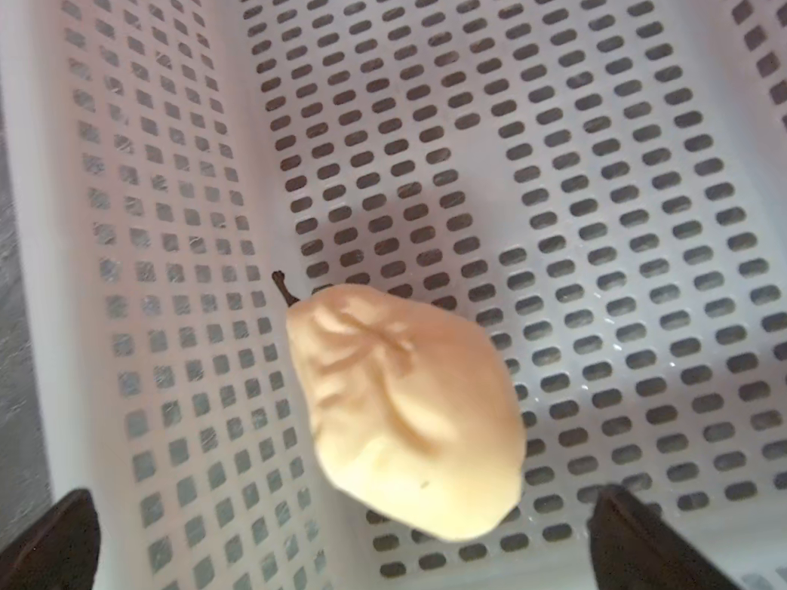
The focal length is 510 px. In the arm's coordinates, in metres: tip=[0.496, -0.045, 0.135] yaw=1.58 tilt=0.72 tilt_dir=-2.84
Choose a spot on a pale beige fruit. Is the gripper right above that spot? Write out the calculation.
Pale beige fruit: pixel (419, 436)
Where the gripper would land: (386, 464)
Error right in the picture ~ 0.010 m
Error up in the picture ~ 0.008 m
Picture right, in the arm's axes = (cos(yaw), sin(yaw)) = (cos(1.58), sin(1.58)) = (-0.009, 1.000)
Picture up, in the arm's axes = (-sin(yaw), cos(yaw)) = (-1.000, -0.009)
Move = error right * picture right + error up * picture up = 0.010 * (-0.009, 1.000) + 0.008 * (-1.000, -0.009) = (-0.008, 0.010) m
Target = tip + move = (0.496, -0.045) + (-0.008, 0.010) = (0.488, -0.035) m
Length of the move = sqrt((-0.008)**2 + 0.010**2) = 0.013 m
Lined up (within 0.02 m)? 0.013 < 0.02, so yes
